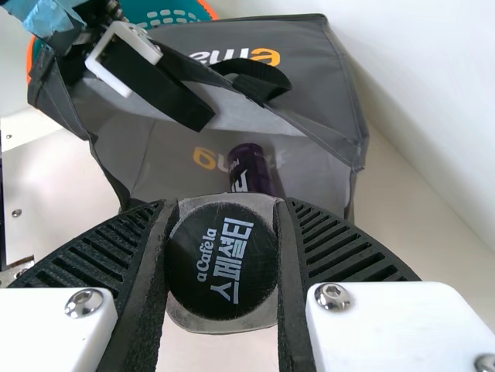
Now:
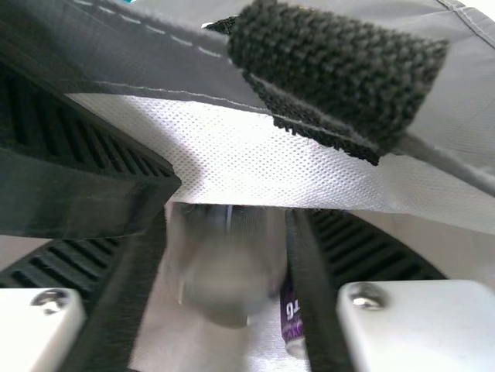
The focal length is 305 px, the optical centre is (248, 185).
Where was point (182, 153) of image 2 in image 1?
[215, 104]
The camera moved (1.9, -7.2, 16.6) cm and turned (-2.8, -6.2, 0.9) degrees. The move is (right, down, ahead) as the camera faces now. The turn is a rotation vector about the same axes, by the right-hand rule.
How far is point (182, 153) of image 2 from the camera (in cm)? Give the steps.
In image 1: (215, 104)
Lens distortion: small
Without the rotation = (215, 104) rotated by (2.8, 6.2, -0.9) degrees = (247, 89)
Disparity in x = 247 − 182 = 65 px
Pixels from centre = 247 − 248 = -1 px
Depth = (focal length × move right − pixels from centre × move ahead) ÷ disparity = (305 × 1.9 − (-1) × 16.6) ÷ 65 = (579.5 − (-16.6)) ÷ 65 = 596.1 ÷ 65 = 9.2 cm
